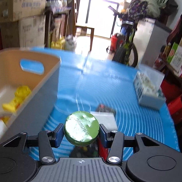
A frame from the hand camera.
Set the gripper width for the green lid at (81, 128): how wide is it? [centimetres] approximately 3.8 cm
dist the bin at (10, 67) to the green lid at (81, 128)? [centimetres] approximately 28.3 cm
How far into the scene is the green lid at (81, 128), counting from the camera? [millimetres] approximately 119 mm
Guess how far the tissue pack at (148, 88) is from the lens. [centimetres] approximately 30.8 cm
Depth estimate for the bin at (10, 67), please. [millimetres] approximately 269 mm
